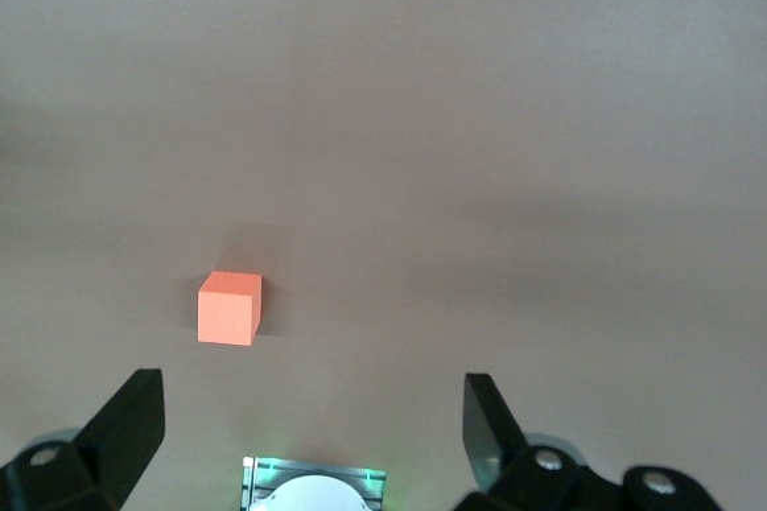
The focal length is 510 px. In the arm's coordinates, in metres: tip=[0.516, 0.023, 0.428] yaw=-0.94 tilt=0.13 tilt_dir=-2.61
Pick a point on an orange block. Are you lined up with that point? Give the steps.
Orange block: pixel (230, 309)
Going straight down, the gripper lands at: (343, 156)
Error right in the image ≈ -0.128 m
Error up in the image ≈ -0.164 m
Image right, in the arm's axes = (cos(yaw), sin(yaw)) = (cos(-0.94), sin(-0.94)) = (0.590, -0.808)
Image up, in the arm's axes = (-sin(yaw), cos(yaw)) = (0.808, 0.590)
Move = error right × image right + error up × image up = -0.128 × (0.590, -0.808) + (-0.164) × (0.808, 0.590) = (-0.208, 0.007) m
New position = tip + move = (0.516, 0.023) + (-0.208, 0.007) = (0.308, 0.030) m
Length of the move = √((-0.208)² + 0.007²) = 0.208 m
Lined up (within 0.02 m)? 0.208 ≥ 0.02, so no
